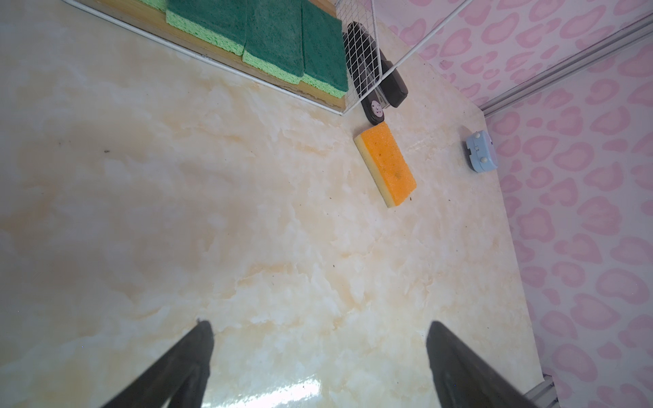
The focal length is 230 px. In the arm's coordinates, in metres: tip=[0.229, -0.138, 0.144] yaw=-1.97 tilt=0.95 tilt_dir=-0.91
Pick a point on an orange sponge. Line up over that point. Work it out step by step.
Orange sponge: pixel (377, 146)
Spot straight below the gripper: (226, 310)
Gap right in the picture ~ 0.188 m
Gap up in the picture ~ 0.206 m
Picture right, in the arm's axes = (cos(yaw), sin(yaw)) = (cos(-1.97), sin(-1.97)) = (-0.389, -0.921)
Picture up, in the arm's axes = (-sin(yaw), cos(yaw)) = (0.921, -0.389)
Move = gap right * picture right + gap up * picture up = 0.188 * (-0.389, -0.921) + 0.206 * (0.921, -0.389) = (0.117, -0.253) m
Target = tip + move = (0.229, -0.138) + (0.117, -0.253) = (0.346, -0.391) m
Length of the move = sqrt(0.117**2 + (-0.253)**2) = 0.279 m
Lined up before the move (within 0.02 m)? 0.279 >= 0.02, so no
